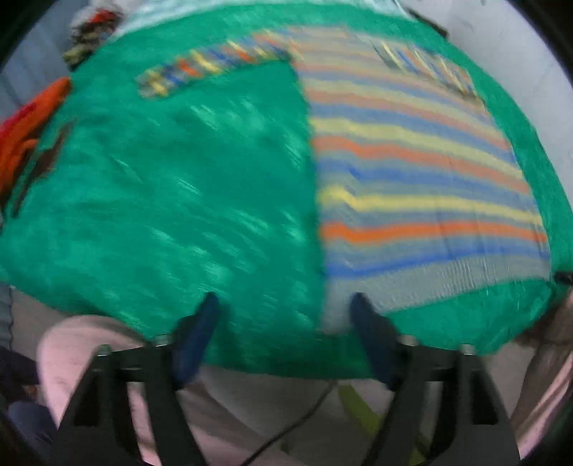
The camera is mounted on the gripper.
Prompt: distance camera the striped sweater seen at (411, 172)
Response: 0.158 m.

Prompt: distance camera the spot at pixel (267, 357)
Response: 0.117 m.

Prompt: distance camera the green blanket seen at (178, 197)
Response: 0.148 m.

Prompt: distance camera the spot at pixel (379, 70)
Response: 0.220 m.

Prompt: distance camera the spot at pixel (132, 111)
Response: 0.193 m.

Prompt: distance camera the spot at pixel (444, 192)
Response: 0.153 m.

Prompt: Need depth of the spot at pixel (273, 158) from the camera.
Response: 0.159 m.

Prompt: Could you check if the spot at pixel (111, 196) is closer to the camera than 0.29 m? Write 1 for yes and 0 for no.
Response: 1

